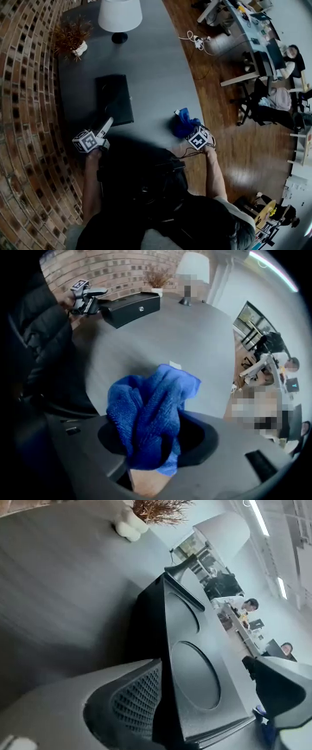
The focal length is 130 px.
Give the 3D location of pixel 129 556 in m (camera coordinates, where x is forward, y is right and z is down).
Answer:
(0.346, -0.085, -0.183)

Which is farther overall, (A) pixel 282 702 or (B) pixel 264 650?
(B) pixel 264 650

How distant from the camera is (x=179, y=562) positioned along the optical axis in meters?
0.796

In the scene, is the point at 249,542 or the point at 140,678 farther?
the point at 249,542

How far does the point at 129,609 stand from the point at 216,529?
0.374m

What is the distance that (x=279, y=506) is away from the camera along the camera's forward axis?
918mm

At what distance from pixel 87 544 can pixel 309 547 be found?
2903 mm

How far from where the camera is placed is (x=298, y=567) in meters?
1.556

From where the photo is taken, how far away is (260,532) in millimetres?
2002

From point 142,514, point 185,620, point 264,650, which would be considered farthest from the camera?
point 264,650

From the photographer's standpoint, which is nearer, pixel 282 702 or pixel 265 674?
pixel 282 702

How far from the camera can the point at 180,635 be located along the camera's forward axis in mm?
165

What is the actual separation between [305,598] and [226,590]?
300.1 centimetres

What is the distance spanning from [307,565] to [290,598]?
200.3cm

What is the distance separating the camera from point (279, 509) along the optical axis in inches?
38.71

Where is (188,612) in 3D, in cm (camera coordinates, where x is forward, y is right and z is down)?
(23.0, 5.6, -2.1)

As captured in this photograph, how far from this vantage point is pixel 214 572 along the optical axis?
2.973 m

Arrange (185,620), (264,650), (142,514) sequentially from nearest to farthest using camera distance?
(185,620), (142,514), (264,650)

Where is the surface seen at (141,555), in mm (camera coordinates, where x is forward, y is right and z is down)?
(414, -62, -229)

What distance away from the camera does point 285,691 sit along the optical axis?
5.5 cm

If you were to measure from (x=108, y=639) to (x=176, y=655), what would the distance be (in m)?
0.095

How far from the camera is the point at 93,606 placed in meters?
0.190

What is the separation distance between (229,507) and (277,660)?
13.085 ft
